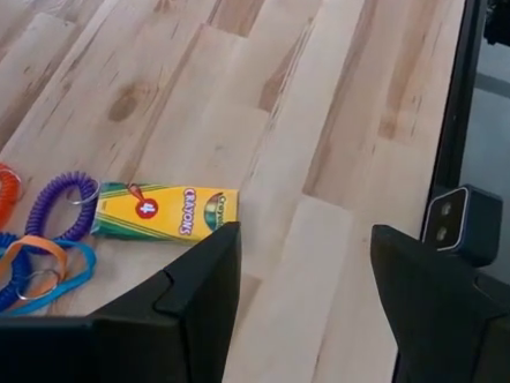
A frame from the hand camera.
I'd like to know the width of the yellow crayon pack seen at x=145, y=211. Give it in mm. A rough figure will do.
=> 38
Give the true size of the yellow crayon pack seen at x=145, y=211 along its longest axis. Give it in mm. A rough figure will do.
=> 96
